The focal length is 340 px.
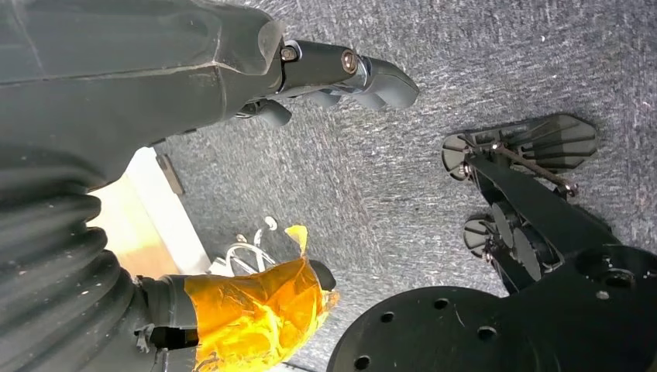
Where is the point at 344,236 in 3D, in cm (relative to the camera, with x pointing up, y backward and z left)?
(-11.3, -71.1, -3.3)

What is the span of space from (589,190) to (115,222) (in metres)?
1.017

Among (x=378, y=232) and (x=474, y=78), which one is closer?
(x=474, y=78)

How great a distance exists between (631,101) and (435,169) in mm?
245

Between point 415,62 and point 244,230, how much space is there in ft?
2.044

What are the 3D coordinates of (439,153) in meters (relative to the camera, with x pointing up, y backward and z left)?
(0.046, -0.518, -0.172)

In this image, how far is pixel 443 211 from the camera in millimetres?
565

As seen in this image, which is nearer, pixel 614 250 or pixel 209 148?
pixel 614 250

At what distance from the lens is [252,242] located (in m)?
0.905

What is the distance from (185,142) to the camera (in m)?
0.851

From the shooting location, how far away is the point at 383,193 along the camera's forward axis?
0.610 metres

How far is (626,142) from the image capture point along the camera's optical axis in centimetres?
39.3

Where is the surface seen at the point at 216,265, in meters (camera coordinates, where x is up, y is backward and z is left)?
(-0.255, -1.038, 0.349)

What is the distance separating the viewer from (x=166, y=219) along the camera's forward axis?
97.2cm

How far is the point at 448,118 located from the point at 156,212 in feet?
2.739

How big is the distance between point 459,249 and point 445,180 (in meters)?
0.139

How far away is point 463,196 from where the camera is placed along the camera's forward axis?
0.532 m

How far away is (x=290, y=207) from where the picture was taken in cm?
75.7

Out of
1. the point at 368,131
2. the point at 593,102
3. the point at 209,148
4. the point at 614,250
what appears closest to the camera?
the point at 614,250

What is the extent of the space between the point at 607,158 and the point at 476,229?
20.5 cm

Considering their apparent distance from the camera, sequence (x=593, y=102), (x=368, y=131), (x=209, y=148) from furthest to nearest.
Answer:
(x=209, y=148)
(x=368, y=131)
(x=593, y=102)

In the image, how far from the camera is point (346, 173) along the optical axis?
63.0 centimetres
